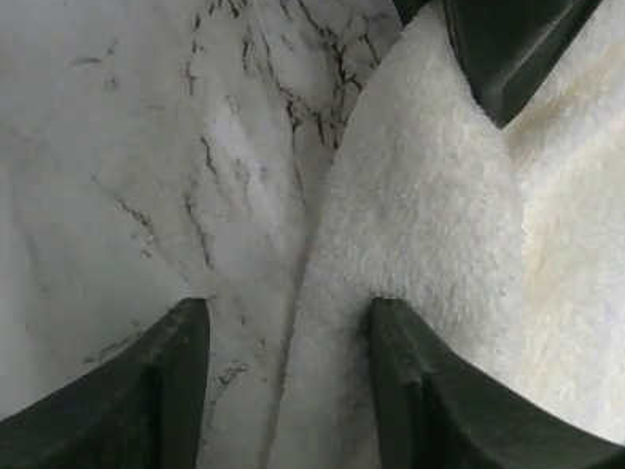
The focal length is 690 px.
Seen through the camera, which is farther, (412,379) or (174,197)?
(174,197)

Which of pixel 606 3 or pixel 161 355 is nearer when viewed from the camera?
pixel 161 355

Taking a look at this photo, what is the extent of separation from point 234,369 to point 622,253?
3.82 inches

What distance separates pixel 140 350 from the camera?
0.361 ft

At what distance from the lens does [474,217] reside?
142 mm

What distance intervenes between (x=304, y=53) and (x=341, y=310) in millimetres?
63

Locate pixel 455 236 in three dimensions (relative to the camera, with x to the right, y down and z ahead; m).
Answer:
(0.030, 0.000, 0.142)

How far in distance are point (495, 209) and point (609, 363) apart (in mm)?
53

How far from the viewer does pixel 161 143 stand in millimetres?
155

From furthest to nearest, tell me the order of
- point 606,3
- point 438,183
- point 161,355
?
point 606,3 → point 438,183 → point 161,355

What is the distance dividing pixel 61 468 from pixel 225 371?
0.093m

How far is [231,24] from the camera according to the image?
161 millimetres

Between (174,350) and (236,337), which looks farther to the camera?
(236,337)

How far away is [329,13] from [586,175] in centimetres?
7.3

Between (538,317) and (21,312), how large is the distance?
114 mm

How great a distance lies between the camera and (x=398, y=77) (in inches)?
5.70

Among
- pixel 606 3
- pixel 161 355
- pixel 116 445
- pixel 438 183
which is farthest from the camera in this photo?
pixel 606 3

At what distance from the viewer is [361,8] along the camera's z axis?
0.170 meters

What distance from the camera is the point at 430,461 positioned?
0.241 feet

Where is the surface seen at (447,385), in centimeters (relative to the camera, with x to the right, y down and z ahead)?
(1.8, 2.1, 9.4)

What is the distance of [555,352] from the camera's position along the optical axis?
0.159 metres

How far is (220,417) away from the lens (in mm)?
156

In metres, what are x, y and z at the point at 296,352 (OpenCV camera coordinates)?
(-0.004, 0.026, 0.156)
